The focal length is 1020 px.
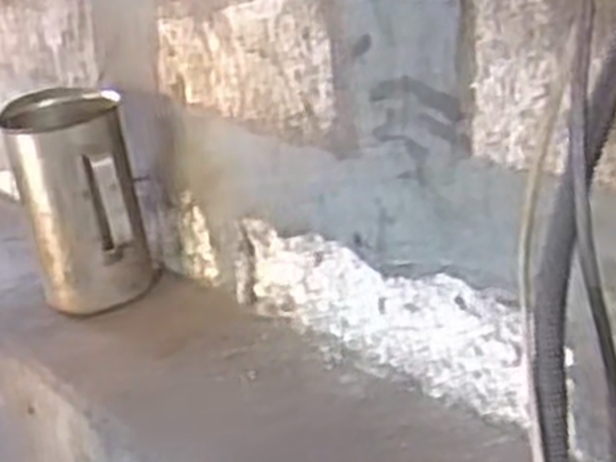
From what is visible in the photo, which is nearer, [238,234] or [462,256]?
[462,256]

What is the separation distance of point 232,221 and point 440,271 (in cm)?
27.5

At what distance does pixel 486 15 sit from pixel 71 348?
1.773 feet

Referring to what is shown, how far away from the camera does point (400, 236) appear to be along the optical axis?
797mm

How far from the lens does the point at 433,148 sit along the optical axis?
0.740 m

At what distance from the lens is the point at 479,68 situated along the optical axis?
0.688m

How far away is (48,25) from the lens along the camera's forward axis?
1.225 meters

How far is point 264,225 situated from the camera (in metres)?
0.943

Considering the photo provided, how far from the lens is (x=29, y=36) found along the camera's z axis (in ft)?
4.184

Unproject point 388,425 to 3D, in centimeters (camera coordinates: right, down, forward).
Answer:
(6.2, 15.1, 79.9)

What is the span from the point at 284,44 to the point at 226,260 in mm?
256

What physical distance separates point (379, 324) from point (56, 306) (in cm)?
38.7

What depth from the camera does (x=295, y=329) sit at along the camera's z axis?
0.953 metres

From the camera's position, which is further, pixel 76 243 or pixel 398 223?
pixel 76 243

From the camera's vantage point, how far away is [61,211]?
102.0cm

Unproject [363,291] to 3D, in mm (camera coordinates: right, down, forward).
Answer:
(46, 50, 859)

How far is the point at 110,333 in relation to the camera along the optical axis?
1.030m

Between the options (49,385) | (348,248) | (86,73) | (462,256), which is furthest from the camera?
(86,73)

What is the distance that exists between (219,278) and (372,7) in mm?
388

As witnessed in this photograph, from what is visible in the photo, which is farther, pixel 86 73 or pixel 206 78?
pixel 86 73

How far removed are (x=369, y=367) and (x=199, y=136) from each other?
293 mm

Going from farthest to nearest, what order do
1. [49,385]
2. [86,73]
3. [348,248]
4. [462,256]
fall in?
[86,73] → [49,385] → [348,248] → [462,256]

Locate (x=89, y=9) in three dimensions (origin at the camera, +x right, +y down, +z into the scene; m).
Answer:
(-0.240, -0.243, 1.119)
